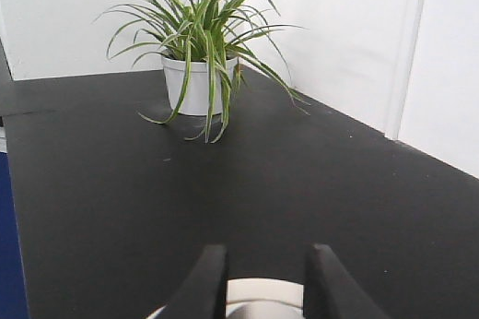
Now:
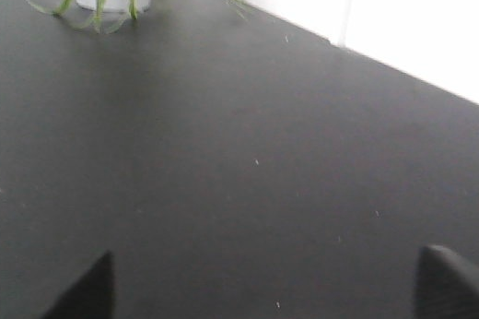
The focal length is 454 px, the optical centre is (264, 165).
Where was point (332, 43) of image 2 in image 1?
[386, 137]
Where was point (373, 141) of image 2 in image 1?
[450, 238]
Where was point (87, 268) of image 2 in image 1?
on the gripper
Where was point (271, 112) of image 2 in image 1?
[365, 215]
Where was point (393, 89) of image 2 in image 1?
[451, 185]
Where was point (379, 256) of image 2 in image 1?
out of view
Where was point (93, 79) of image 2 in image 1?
[226, 193]
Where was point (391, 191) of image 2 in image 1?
[477, 285]
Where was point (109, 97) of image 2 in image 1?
[245, 209]
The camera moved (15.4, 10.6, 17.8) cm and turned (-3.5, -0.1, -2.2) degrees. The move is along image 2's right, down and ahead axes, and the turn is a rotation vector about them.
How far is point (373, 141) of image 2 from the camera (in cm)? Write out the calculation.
Same point in image 1: (450, 238)
Lens distortion: small
With the camera's turn undone = (450, 238) rotated by (3.5, 0.1, 2.2) degrees = (447, 217)
Parallax in y = 217 - 141 = 76 px
Pixels from centre = 217 - 165 = 52 px
Depth = (focal length · move down - pixels from centre · move ahead) / parallax = (454 · 10.6 - 52 · 17.8) / 76 = (4812.4 - 925.6) / 76 = 3886.8 / 76 = 51.1 cm
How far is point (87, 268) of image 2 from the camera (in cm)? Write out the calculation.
Same point in image 1: it moves with the camera, so can't triangulate
Depth by eye ≈ 10.0 cm
